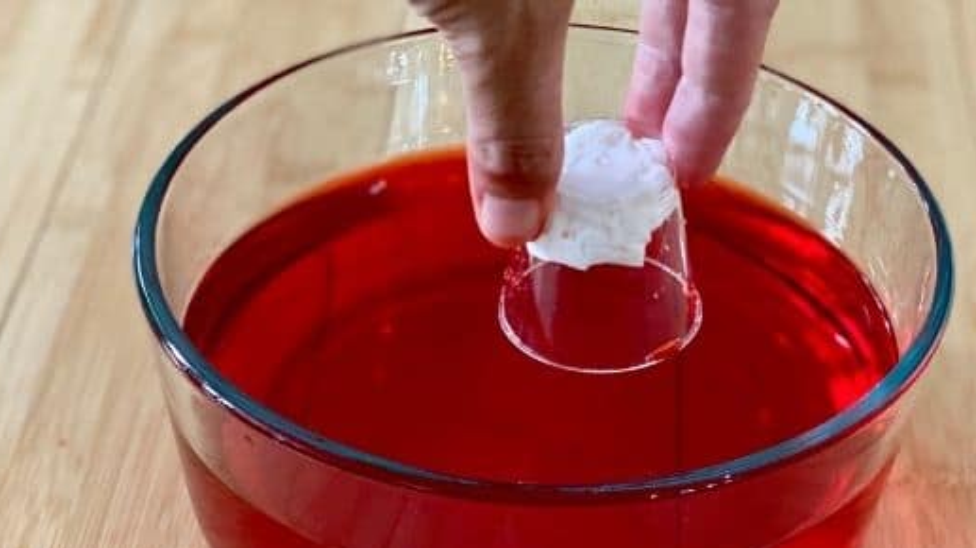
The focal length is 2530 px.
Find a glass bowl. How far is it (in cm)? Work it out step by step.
Location: (514, 537)
Edge pixels: (163, 361), (888, 469)
Apparent size = sqrt((888 - 163)^2 + (469 - 361)^2) = 733 px
Real size ≈ 17.2 cm
Distance = focal length * real size / apparent size = 2530 * 17.2 / 733 = 59.4 cm
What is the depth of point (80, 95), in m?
0.80
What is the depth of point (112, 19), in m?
0.83
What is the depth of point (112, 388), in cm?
69.2
